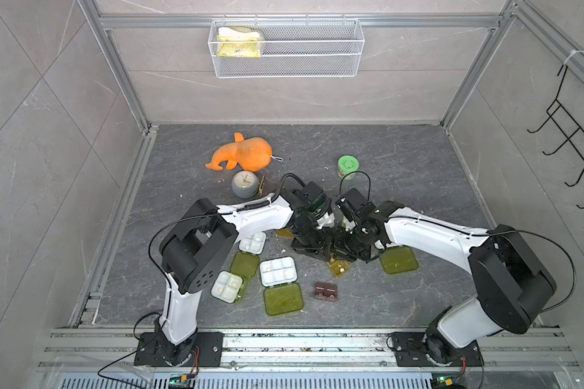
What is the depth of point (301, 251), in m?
0.81
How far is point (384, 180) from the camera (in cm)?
106.8
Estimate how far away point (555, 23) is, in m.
0.79
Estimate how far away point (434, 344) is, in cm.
65.3
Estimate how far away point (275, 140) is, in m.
1.18
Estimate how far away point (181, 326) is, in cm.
61.1
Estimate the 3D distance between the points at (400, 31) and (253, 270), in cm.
83.5
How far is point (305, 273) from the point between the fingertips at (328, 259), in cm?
7.8
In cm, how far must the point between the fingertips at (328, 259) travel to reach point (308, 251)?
8.8
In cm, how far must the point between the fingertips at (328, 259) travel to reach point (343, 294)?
9.6
